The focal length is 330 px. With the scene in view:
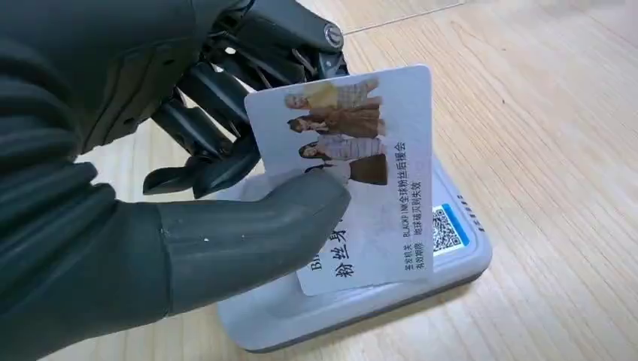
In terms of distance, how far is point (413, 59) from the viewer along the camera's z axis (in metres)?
0.273

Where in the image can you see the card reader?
[362,301]

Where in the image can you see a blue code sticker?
(448, 228)

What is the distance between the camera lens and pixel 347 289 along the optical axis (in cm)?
15.3

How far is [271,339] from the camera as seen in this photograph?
146 mm
